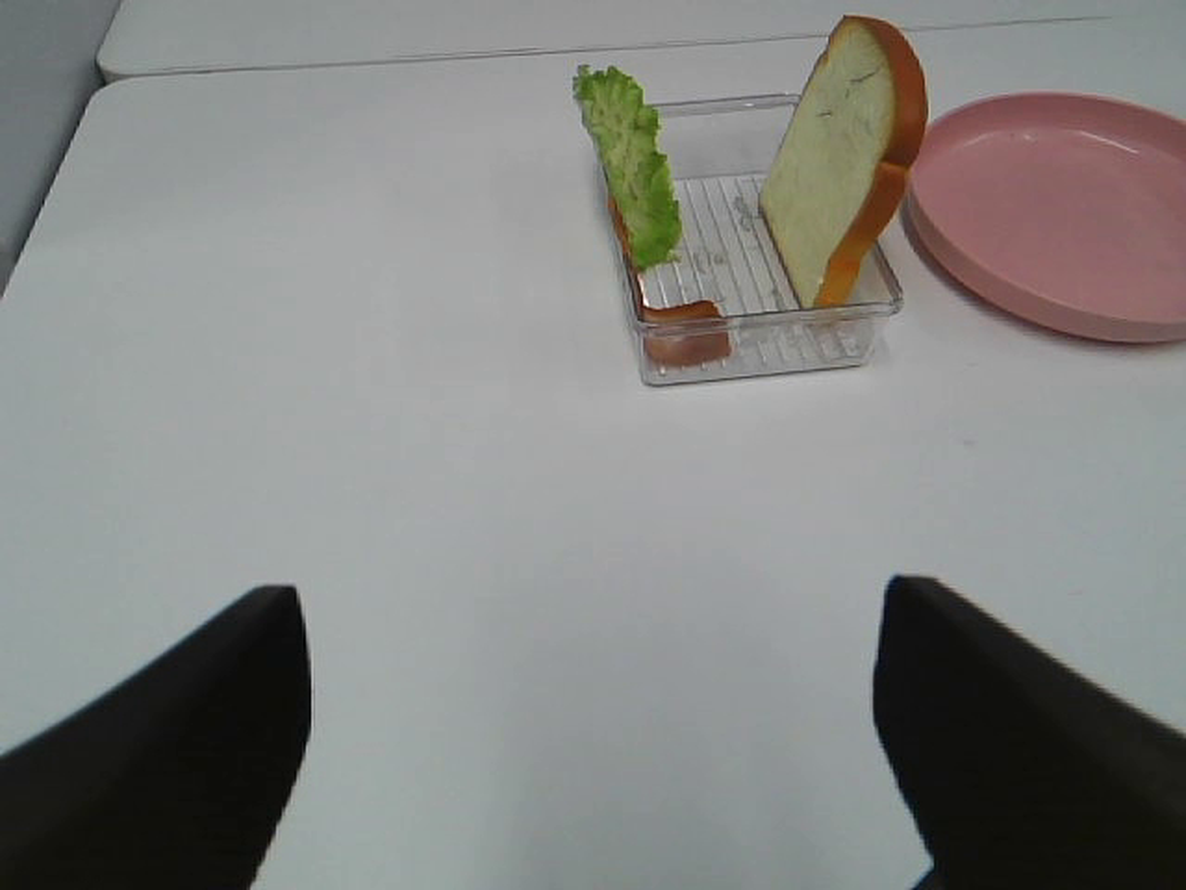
If the plate at (1047, 195) were picked up and set down at the lettuce, which way would it have moved across the image: left or right?
(A) left (B) right
Answer:
(A) left
To get to the plate at (1047, 195), must the tray at (718, 143) move right or left in the picture?
(A) right (B) left
Answer:
(A) right
With an aperture of 3 inches, is the gripper too narrow for the lettuce?
(A) Yes (B) No
Answer:
(B) No
